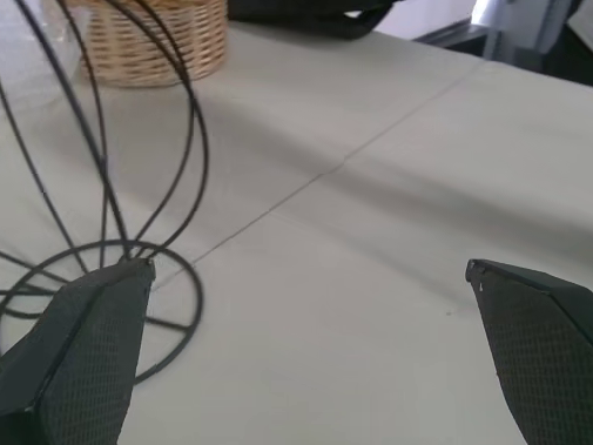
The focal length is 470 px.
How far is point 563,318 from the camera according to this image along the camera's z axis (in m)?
0.07

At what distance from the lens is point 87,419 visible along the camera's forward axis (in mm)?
66

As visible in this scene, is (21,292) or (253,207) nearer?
(21,292)

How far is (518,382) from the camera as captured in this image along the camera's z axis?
8.5cm

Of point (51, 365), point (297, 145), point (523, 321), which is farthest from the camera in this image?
point (297, 145)

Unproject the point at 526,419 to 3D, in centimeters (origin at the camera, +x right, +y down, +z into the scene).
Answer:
(4.1, 3.5, 8.2)

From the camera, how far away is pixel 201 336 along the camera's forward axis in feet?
0.87

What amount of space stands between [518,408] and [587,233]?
0.33m

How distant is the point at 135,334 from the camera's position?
0.287ft

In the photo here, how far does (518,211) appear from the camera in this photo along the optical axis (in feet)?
1.24

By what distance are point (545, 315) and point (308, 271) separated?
0.778 feet

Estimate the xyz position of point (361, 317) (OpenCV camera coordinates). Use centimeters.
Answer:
(3.9, 5.8, 28.3)

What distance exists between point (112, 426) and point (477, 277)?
7.7cm

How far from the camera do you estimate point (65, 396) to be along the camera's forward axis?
6.0 cm

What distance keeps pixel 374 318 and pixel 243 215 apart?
130mm

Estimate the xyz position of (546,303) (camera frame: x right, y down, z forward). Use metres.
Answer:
(0.041, 0.014, 0.078)

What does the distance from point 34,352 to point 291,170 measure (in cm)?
35.4

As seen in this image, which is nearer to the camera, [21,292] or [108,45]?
[21,292]

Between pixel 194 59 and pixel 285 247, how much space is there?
0.31 m

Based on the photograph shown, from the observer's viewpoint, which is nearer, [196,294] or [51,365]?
[51,365]

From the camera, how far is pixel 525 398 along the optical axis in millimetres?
83

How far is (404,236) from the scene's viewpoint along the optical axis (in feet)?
1.14

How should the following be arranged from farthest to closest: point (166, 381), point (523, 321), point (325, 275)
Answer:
1. point (325, 275)
2. point (166, 381)
3. point (523, 321)
